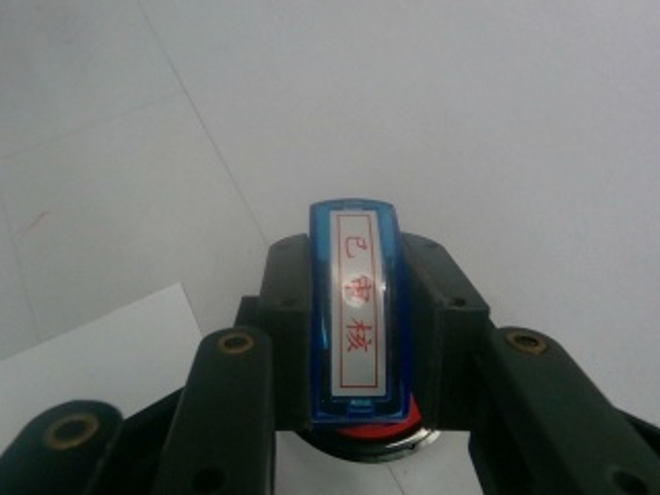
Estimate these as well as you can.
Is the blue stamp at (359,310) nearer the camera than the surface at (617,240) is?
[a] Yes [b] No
a
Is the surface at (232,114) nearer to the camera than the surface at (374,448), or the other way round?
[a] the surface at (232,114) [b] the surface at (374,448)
b
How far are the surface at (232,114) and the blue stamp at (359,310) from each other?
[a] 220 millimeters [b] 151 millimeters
b
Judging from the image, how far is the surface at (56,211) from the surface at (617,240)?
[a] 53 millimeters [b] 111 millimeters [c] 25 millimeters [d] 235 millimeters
d
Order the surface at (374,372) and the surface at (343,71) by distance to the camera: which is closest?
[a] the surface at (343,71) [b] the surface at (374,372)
b
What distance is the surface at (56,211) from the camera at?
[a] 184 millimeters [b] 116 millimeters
a
